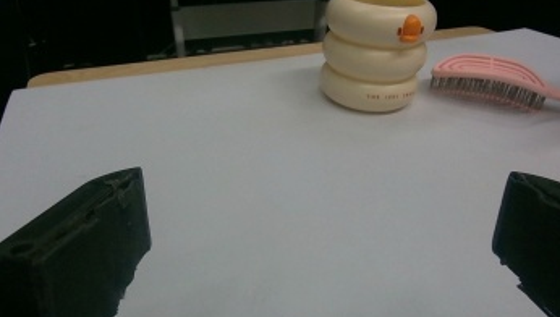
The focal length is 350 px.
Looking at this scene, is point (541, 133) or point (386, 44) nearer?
point (386, 44)

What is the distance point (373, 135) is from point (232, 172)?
13.4 cm

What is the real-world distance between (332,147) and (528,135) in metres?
0.19

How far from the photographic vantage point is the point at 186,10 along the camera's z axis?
64.90 inches

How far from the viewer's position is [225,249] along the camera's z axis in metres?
0.21

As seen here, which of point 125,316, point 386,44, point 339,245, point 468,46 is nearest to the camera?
point 125,316

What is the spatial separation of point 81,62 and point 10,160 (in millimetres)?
1618

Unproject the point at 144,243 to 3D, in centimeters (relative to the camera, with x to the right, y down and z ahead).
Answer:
(-3.3, 2.1, 8.6)

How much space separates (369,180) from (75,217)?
0.22 metres

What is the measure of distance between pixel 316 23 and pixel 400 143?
1716 mm

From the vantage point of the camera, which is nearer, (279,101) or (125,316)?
(125,316)

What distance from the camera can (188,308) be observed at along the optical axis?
0.575 ft

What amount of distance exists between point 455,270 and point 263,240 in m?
0.11

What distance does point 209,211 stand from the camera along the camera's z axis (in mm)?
233

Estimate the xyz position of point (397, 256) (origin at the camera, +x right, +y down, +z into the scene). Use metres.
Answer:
(0.070, 0.058, 0.206)

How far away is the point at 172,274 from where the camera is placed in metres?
0.19

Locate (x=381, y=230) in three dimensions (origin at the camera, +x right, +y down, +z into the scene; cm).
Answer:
(6.5, 4.6, 22.2)

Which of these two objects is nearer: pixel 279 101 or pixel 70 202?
pixel 70 202

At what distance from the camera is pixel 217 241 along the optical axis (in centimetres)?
21.1

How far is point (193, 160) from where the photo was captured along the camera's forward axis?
0.28 meters

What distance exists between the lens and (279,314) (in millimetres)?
174

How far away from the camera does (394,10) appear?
298 mm

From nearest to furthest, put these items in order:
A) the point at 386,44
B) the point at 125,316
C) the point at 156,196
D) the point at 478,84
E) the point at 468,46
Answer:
the point at 125,316
the point at 156,196
the point at 386,44
the point at 478,84
the point at 468,46
